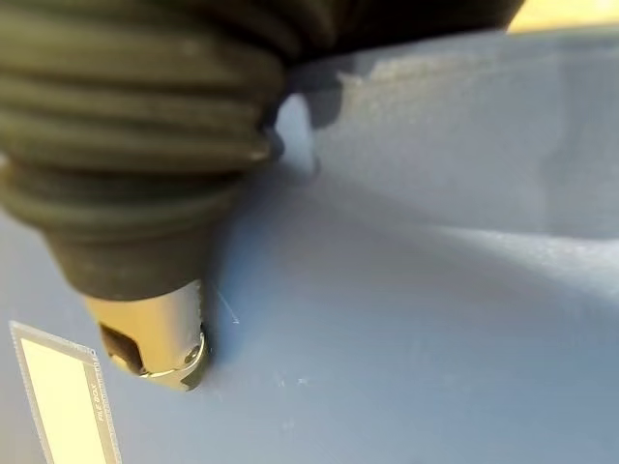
**Question:** Check whether the distance from the camera to the point at (173, 360) exceeds 8cm.
a. Yes
b. No
**Answer:** a. Yes

**Question:** Where along the depth axis is the point at (81, 218), counting from the camera?
a. 5.7cm
b. 8.3cm
**Answer:** b. 8.3cm

**Question:** Between the point at (476, 341) and the point at (173, 360), how far is it?
a. 9.7cm
b. 15.2cm
**Answer:** a. 9.7cm

**Question:** nearer the camera? the point at (194, 392) or the point at (237, 70)
a. the point at (194, 392)
b. the point at (237, 70)
**Answer:** b. the point at (237, 70)

**Question:** depth from camera for the point at (429, 190)
a. 17.9cm
b. 8.3cm
c. 12.2cm
**Answer:** b. 8.3cm

**Question:** Distance of the point at (450, 391) from the lens?
a. 5.9cm
b. 9.0cm
**Answer:** b. 9.0cm

